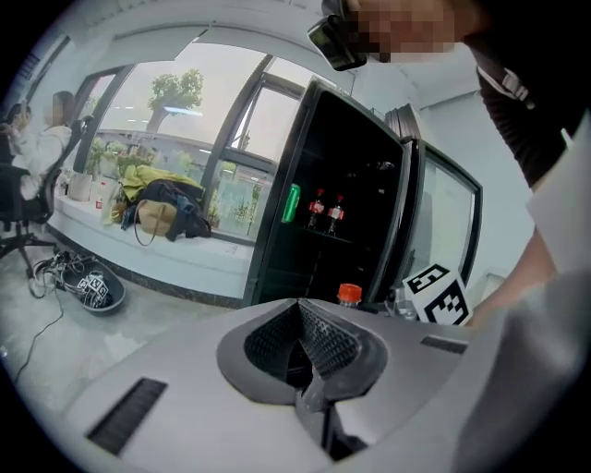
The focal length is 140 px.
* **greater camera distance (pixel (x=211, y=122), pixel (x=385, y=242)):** pixel (x=211, y=122)
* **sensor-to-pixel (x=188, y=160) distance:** 32 inches
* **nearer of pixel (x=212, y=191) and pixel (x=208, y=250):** pixel (x=208, y=250)
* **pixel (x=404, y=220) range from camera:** 15 inches
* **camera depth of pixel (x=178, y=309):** 25 inches
